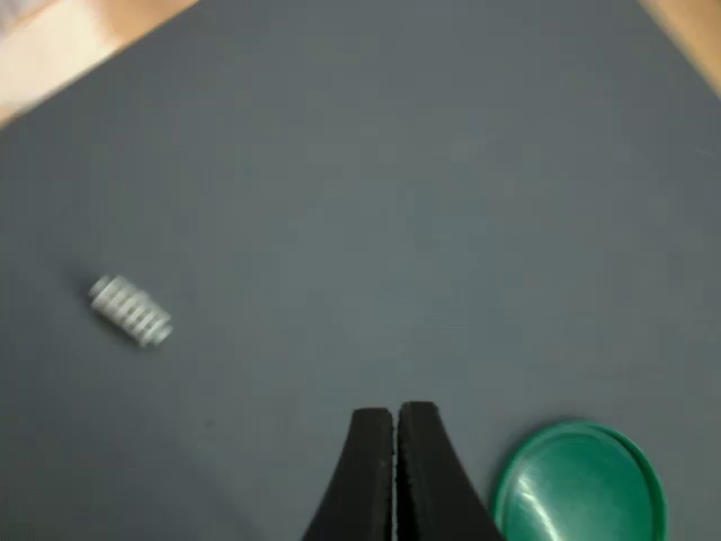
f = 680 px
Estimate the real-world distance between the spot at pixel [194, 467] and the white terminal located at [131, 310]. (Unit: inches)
~2.6 in
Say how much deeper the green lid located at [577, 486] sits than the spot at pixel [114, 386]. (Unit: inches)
1.8 in more distance.
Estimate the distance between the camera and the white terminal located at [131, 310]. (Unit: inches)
That's 9.8 in.
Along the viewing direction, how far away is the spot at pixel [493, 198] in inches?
The depth is 12.8 in.
